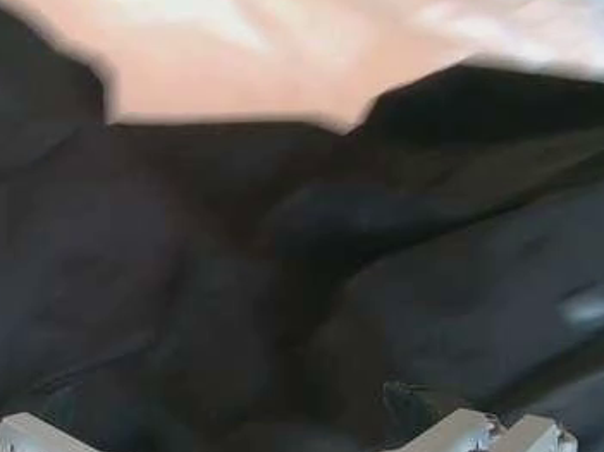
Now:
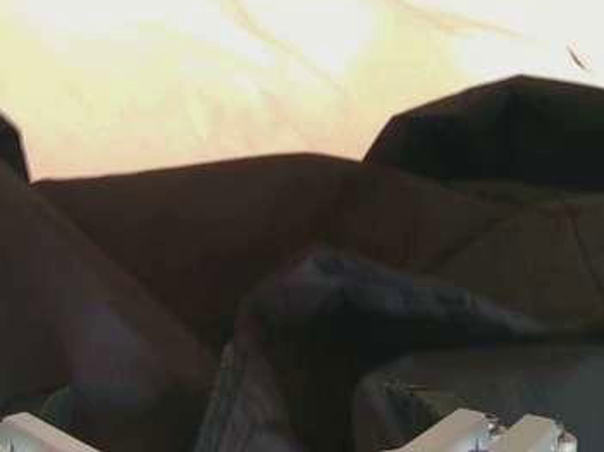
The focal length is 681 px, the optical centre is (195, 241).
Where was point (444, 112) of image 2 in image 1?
[416, 97]
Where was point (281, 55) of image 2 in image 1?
[293, 67]
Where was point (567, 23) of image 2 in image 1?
[549, 48]
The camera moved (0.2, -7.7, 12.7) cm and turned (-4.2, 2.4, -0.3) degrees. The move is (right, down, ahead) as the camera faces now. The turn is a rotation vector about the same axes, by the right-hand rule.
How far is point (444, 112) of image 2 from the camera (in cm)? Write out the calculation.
In image 1: (416, 97)
Lens distortion: small
Corrected for the turn = (416, 97) rotated by (4.2, -2.4, 0.3) degrees = (389, 47)
Shift in y = 47 - 112 = -65 px
Pixels from centre = 47 - 241 = -194 px
Depth = (focal length * move down - pixels from centre * move ahead) / shift = (681 * (-7.7) - (-194) * 12.7) / (-65) = (-5243.7 - (-2463.8)) / (-65) = -2779.9 / (-65) = 42.8 cm
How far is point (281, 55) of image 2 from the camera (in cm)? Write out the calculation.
In image 1: (293, 67)
Lens distortion: small
Corrected for the turn = (293, 67) rotated by (4.2, -2.4, 0.3) degrees = (267, 14)
Shift in y = 14 - 55 = -41 px
Pixels from centre = 14 - 241 = -227 px
Depth = (focal length * move down - pixels from centre * move ahead) / shift = (681 * (-7.7) - (-227) * 12.7) / (-41) = (-5243.7 - (-2882.9)) / (-41) = -2360.8 / (-41) = 57.6 cm
